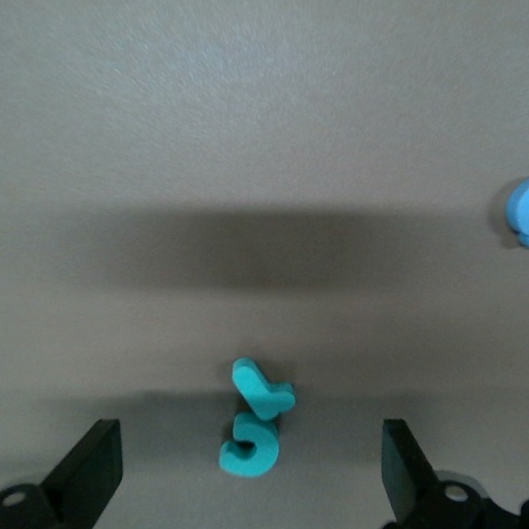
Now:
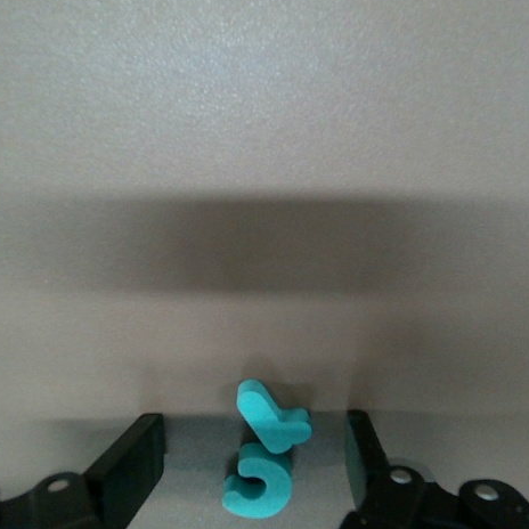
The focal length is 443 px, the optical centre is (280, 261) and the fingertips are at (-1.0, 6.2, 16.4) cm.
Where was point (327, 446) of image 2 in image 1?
[309, 413]
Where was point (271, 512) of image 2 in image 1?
[262, 471]
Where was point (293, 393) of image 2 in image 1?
[279, 369]
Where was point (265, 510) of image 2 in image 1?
[256, 469]
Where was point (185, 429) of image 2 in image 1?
[186, 400]
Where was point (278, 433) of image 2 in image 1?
[267, 402]
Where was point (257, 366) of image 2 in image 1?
[248, 346]
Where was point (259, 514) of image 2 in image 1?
[251, 473]
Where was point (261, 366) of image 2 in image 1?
[252, 346]
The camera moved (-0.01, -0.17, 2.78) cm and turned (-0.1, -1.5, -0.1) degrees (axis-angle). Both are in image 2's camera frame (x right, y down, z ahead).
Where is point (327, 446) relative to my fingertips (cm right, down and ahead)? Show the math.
Match in image 1: (309, 413)
Lens distortion: small
Corrected for the turn = (309, 413) rotated by (0.1, 1.5, 0.1) degrees = (320, 413)
Disparity in y = 413 - 446 = -33 px
Pixels from centre = 413 - 261 = 152 px
Depth = (focal length * move down - pixels from centre * move ahead) / disparity = (443 * (-0.17) - 152 * 2.78) / (-33) = (-75.31 - 422.56) / (-33) = -497.87 / (-33) = 15.1 cm
Right of the camera = (x - centre x) * depth / focal length = (327 - 280) * 15.1 / 443 = 1.6 cm
Down from the camera = (y - centre y) * depth / focal length = (446 - 261) * 15.1 / 443 = 6.3 cm
Offset = (right, down, depth) - fingertips = (1.6, 6.3, 15.1) - (-1.0, 6.2, 16.4) = (2.6, 0.1, -1.3) cm
Would the fingertips close on that exact spot? maybe
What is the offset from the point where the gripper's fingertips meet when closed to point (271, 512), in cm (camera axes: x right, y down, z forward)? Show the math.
Match in image 1: (262, 471)
Lens distortion: small
Corrected for the turn = (262, 471) rotated by (0.1, 1.5, 0.1) degrees = (273, 470)
Disparity in y = 470 - 512 = -42 px
Pixels from centre = 470 - 261 = 209 px
Depth = (focal length * move down - pixels from centre * move ahead) / disparity = (443 * (-0.17) - 209 * 2.78) / (-42) = (-75.31 - 581.02) / (-42) = -656.33 / (-42) = 15.6 cm
Right of the camera = (x - centre x) * depth / focal length = (271 - 280) * 15.6 / 443 = -0.3 cm
Down from the camera = (y - centre y) * depth / focal length = (512 - 261) * 15.6 / 443 = 8.8 cm
Offset = (right, down, depth) - fingertips = (-0.3, 8.8, 15.6) - (-1.0, 6.2, 16.4) = (0.7, 2.6, -0.8) cm
Would the fingertips close on that exact spot? no
